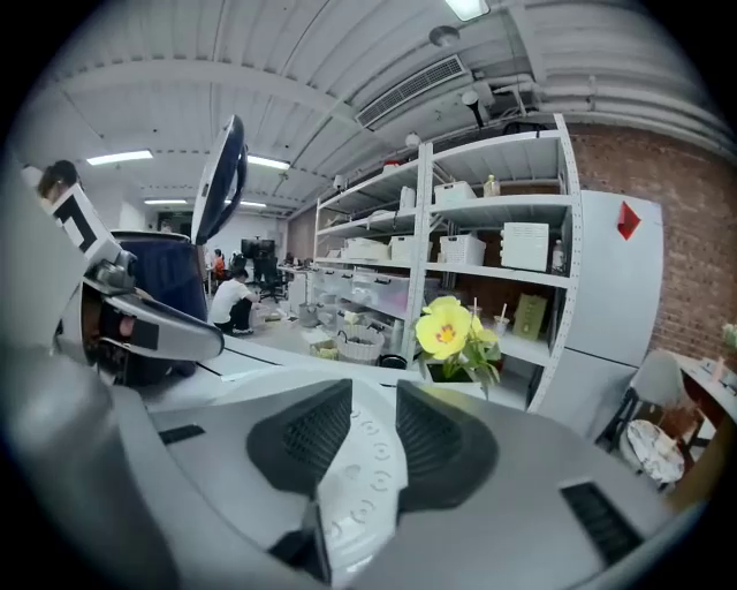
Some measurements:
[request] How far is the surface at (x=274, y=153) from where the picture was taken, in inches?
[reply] 88.8 inches
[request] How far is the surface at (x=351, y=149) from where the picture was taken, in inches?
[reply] 90.3 inches
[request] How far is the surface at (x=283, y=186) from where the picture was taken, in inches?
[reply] 141.9 inches
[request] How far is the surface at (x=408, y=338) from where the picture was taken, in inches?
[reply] 53.1 inches
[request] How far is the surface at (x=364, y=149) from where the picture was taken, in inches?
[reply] 89.9 inches
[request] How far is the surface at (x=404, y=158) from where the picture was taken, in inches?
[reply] 76.7 inches
